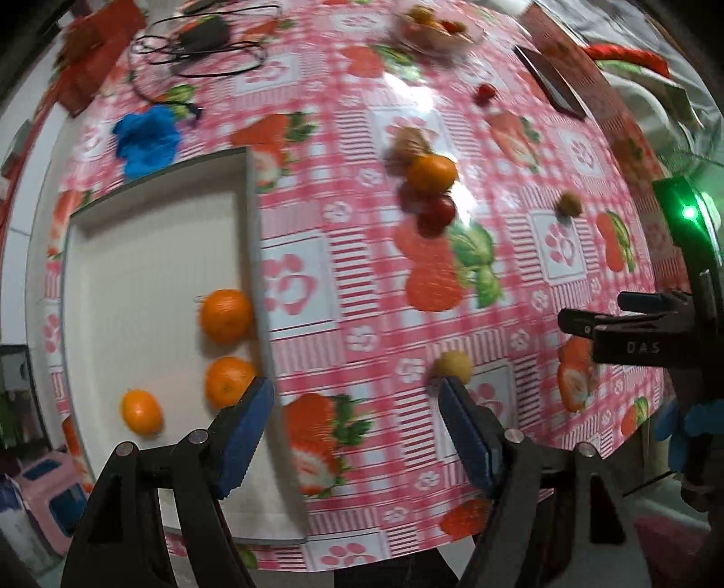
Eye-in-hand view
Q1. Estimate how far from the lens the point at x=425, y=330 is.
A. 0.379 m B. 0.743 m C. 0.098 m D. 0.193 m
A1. D

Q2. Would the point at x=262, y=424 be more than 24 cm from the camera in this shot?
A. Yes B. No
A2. B

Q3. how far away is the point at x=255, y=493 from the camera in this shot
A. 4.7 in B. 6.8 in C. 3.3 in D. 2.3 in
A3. B

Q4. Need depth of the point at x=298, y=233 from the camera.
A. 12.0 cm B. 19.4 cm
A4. B

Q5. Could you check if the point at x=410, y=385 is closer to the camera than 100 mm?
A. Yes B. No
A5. B

